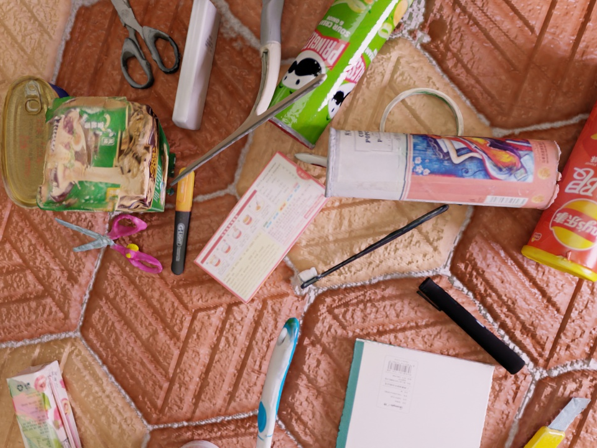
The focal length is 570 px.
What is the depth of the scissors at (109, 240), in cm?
63.8
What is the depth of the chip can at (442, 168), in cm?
56.4
